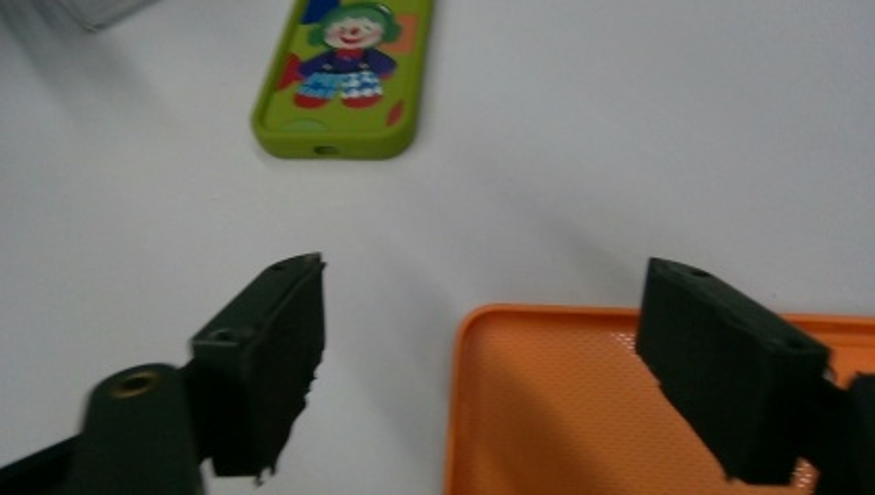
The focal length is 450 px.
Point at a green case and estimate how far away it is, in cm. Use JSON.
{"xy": [339, 97], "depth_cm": 20.5}
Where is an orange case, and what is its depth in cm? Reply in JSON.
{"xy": [566, 425], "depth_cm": 14.2}
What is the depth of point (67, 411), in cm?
16.5
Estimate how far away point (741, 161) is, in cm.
17.9
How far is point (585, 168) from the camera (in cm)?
18.7
